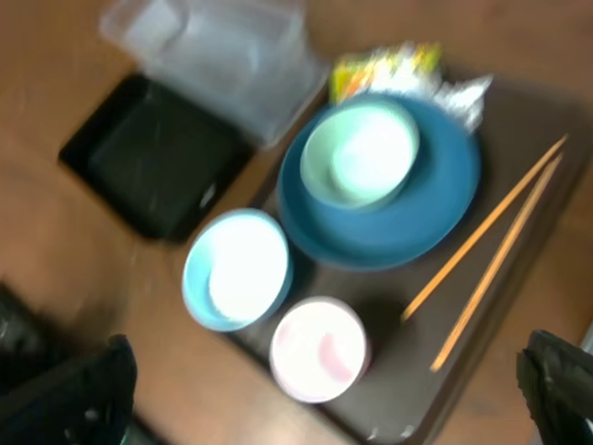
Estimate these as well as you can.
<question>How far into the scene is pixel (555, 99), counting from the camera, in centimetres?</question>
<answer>40.8 centimetres.</answer>
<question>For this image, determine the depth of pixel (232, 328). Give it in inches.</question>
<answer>16.4 inches.</answer>
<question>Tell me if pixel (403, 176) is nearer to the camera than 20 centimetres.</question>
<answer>No.</answer>
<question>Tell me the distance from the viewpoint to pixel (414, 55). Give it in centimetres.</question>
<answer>47.3 centimetres.</answer>
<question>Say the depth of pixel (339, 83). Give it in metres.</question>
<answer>0.492 metres.</answer>
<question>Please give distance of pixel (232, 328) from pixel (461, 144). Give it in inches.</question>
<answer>11.6 inches.</answer>
